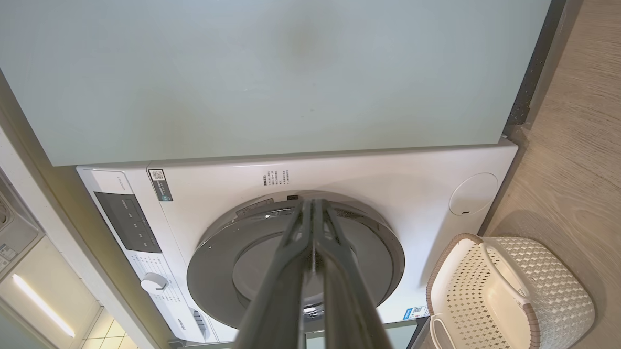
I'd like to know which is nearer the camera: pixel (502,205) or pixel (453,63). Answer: pixel (453,63)
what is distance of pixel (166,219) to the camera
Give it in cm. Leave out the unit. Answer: 47.3
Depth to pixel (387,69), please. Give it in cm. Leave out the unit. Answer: 38.5
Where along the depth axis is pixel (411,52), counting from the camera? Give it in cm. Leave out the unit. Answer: 37.6
